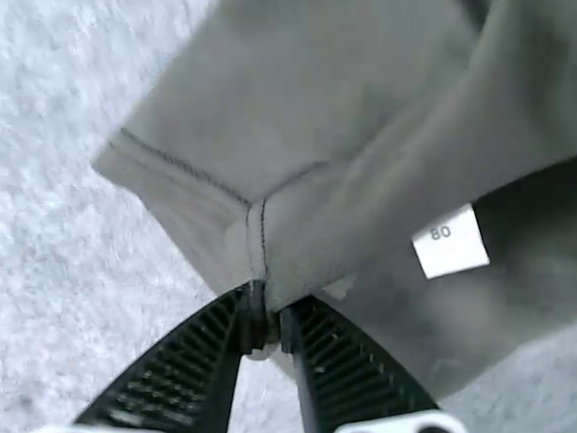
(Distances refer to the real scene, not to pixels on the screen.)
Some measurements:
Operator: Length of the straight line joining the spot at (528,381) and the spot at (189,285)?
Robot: 0.128 meters
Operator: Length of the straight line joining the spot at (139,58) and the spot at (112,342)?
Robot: 0.119 meters
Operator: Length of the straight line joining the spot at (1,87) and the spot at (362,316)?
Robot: 0.176 meters
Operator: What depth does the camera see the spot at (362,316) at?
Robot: 0.159 meters
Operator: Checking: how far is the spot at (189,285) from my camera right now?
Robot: 0.184 meters
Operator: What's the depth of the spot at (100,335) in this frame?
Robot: 0.200 meters
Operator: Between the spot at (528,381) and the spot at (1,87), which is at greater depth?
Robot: the spot at (1,87)
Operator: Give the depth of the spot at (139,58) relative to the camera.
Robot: 0.176 meters
